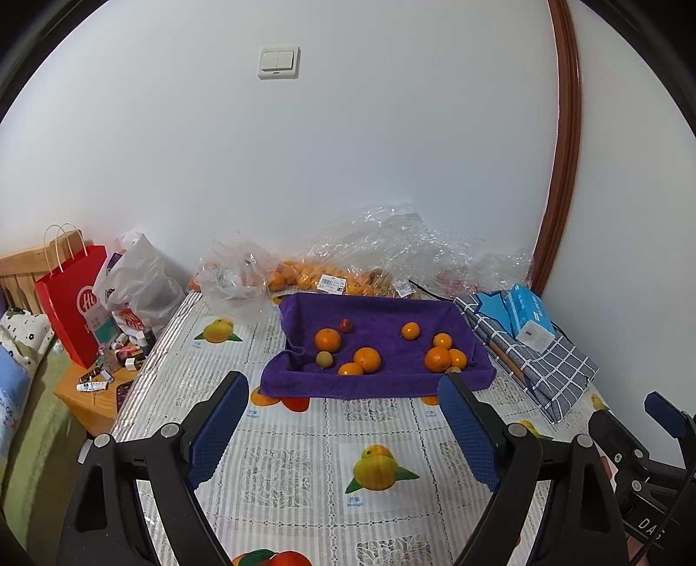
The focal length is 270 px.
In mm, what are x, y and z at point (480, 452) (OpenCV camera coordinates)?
(45, 49, 69)

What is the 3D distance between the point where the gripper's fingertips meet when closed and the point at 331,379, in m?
0.221

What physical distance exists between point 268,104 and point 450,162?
445mm

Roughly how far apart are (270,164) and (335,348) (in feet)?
1.391

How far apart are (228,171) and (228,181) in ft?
0.080

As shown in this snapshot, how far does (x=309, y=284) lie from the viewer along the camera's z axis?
583mm

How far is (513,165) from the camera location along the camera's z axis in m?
0.545

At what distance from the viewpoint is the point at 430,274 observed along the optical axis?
0.617 metres

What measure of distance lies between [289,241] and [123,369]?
21.91 inches

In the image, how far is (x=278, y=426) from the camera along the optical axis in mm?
306

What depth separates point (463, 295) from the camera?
1.745 ft

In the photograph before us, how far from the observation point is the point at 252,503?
21.3 cm

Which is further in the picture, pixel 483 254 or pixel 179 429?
pixel 483 254

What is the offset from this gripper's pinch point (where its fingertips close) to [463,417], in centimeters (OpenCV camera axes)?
(4.5, 0.8, -4.4)

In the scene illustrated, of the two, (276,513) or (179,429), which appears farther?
(276,513)

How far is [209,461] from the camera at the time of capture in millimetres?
67

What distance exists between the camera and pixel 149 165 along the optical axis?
47.7cm

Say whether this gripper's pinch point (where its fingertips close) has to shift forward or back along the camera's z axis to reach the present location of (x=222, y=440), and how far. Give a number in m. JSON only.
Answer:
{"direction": "back", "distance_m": 0.050}

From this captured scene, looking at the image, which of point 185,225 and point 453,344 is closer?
point 453,344

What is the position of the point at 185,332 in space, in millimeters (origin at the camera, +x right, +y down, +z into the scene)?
(-287, 55, 423)

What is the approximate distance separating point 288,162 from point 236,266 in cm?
27.5

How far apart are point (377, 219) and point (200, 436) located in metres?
0.603

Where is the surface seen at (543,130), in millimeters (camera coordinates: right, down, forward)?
(567, -487, 478)

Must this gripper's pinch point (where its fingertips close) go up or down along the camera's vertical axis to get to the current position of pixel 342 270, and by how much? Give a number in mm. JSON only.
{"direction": "up", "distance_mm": 106}

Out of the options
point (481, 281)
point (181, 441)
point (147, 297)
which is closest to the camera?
point (181, 441)

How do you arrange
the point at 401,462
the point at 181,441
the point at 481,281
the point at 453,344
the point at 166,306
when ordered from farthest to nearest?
the point at 481,281 → the point at 166,306 → the point at 453,344 → the point at 401,462 → the point at 181,441

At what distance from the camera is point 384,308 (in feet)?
1.726
